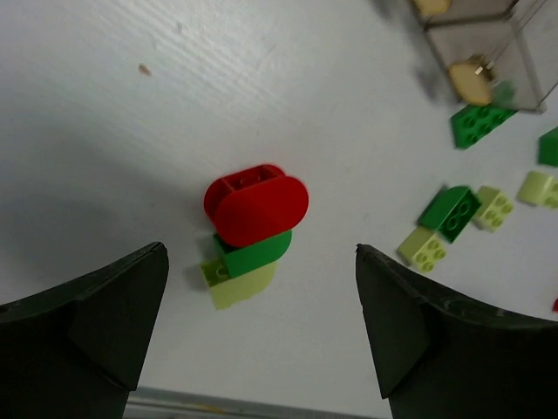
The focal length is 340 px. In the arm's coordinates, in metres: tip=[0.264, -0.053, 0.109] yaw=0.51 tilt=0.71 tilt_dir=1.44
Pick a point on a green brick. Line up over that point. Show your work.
Green brick: at (456, 205)
Spot straight below the gripper: (215, 209)
Gap right in the image: about 0.214 m
Gap up in the image: about -0.028 m
Image right, in the arm's axes = (cos(yaw), sin(yaw)) = (cos(0.51), sin(0.51)) = (0.873, 0.488)
Image up, in the arm's axes = (-sin(yaw), cos(yaw)) = (-0.488, 0.873)
Move = gap right * image right + gap up * image up = 0.214 * (0.873, 0.488) + (-0.028) * (-0.488, 0.873) = (0.200, 0.080) m
New position = tip + move = (0.264, -0.053) + (0.200, 0.080) = (0.464, 0.027) m
Distance to move = sqrt(0.200^2 + 0.080^2) = 0.215 m
Lined up before the move (within 0.02 m)? 0.215 >= 0.02, so no
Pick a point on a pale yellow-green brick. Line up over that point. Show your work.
Pale yellow-green brick: at (421, 250)
Spot straight below the gripper: (215, 209)
Gap right in the image: about 0.190 m
Gap up in the image: about -0.070 m
Image right, in the arm's axes = (cos(yaw), sin(yaw)) = (cos(0.51), sin(0.51)) = (0.873, 0.488)
Image up, in the arm's axes = (-sin(yaw), cos(yaw)) = (-0.488, 0.873)
Move = gap right * image right + gap up * image up = 0.190 * (0.873, 0.488) + (-0.070) * (-0.488, 0.873) = (0.200, 0.032) m
New position = tip + move = (0.264, -0.053) + (0.200, 0.032) = (0.464, -0.021) m
Distance to move = sqrt(0.200^2 + 0.032^2) = 0.203 m
Lined up before the move (within 0.02 m)? 0.203 >= 0.02, so no
